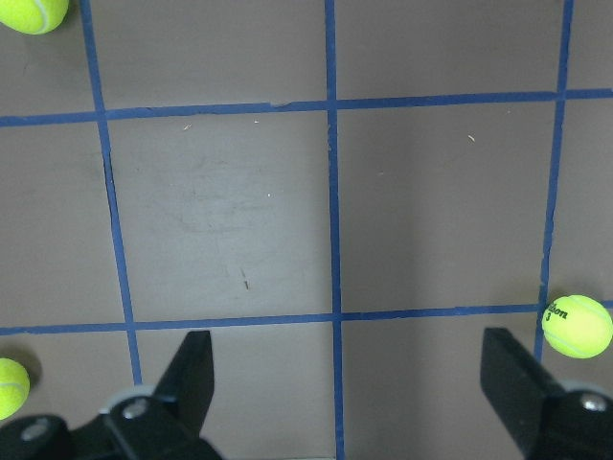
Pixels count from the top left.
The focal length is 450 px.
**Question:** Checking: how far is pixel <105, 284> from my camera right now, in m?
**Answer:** 0.505

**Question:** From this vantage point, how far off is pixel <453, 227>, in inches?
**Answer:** 19.6

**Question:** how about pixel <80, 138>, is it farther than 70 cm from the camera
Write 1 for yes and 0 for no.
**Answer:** 0

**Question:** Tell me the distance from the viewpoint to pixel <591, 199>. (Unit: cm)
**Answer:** 49.4

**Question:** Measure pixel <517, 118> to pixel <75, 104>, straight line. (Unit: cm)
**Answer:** 46.1

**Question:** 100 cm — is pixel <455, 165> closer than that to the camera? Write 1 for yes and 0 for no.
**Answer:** 1

